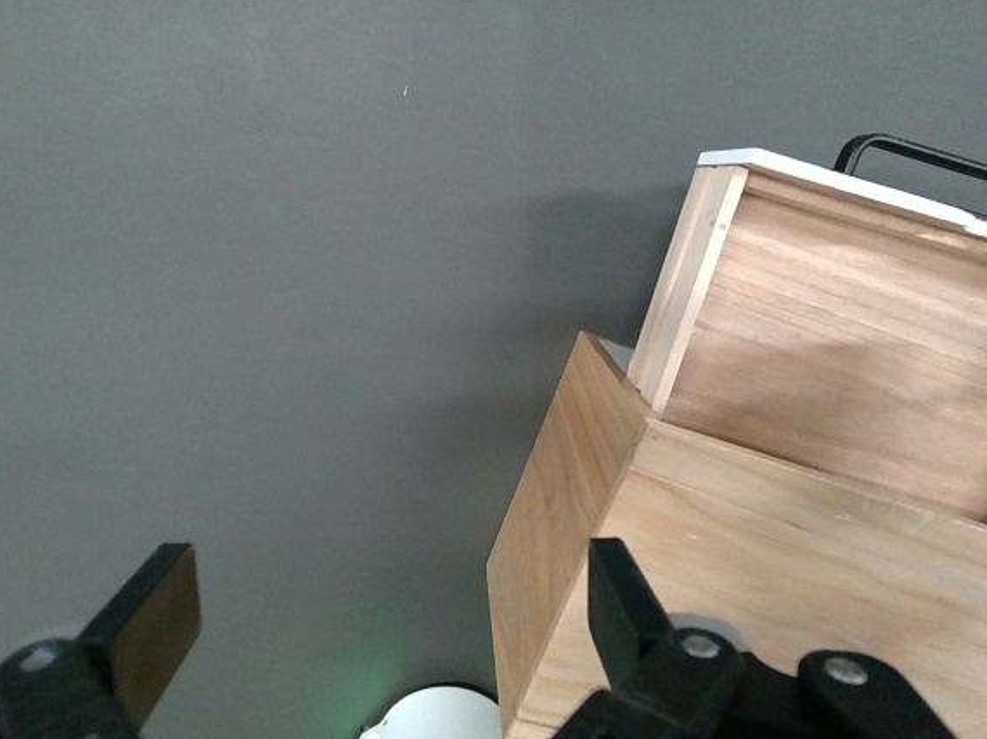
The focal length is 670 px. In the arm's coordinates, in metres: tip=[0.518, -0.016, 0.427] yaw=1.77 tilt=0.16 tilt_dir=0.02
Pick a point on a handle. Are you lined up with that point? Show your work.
Handle: at (889, 142)
Spot straight below the gripper: (439, 280)
Error right in the picture ≈ 0.291 m
Error up in the picture ≈ 0.108 m
Picture right, in the arm's axes = (cos(yaw), sin(yaw)) = (cos(1.77), sin(1.77)) = (-0.198, 0.980)
Picture up, in the arm's axes = (-sin(yaw), cos(yaw)) = (-0.980, -0.198)
Move = error right × picture right + error up × picture up = 0.291 × (-0.198, 0.980) + 0.108 × (-0.980, -0.198) = (-0.163, 0.264) m
New position = tip + move = (0.518, -0.016) + (-0.163, 0.264) = (0.355, 0.248) m
Distance to move = √((-0.163)² + 0.264²) = 0.310 m
Lined up (within 0.02 m)? 0.310 ≥ 0.02, so no
